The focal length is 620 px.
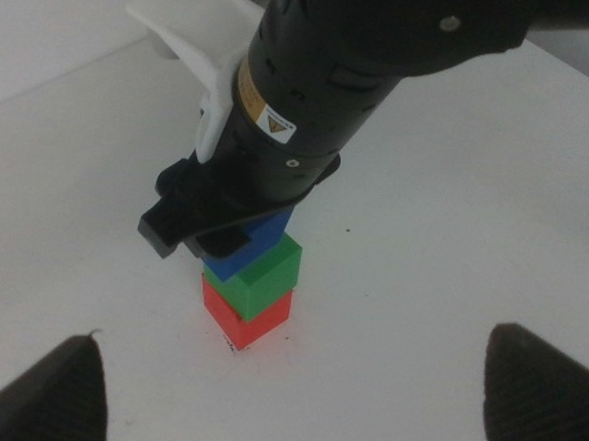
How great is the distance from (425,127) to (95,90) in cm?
34.7

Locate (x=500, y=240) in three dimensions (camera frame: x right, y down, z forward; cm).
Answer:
(18.4, 1.8, 56.6)

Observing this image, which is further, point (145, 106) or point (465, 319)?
point (145, 106)

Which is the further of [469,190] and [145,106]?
[145,106]

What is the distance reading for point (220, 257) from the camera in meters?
0.320

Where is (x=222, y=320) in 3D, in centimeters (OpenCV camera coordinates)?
(-5.6, 7.8, 48.3)

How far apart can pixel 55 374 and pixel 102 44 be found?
64.3cm

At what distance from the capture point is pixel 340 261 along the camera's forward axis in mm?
544

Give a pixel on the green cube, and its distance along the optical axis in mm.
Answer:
(266, 274), 416 mm

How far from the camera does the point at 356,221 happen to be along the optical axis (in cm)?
57.0

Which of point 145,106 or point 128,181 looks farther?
point 145,106

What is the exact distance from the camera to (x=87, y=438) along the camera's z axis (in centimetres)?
10.7

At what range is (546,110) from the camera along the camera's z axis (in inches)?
26.34

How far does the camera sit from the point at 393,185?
59.8 cm

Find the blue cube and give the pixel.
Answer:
[258, 244]

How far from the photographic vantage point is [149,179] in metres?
0.586

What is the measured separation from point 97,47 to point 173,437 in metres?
0.432

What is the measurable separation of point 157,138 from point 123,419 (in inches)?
11.06

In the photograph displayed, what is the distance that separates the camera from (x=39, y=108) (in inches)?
25.00
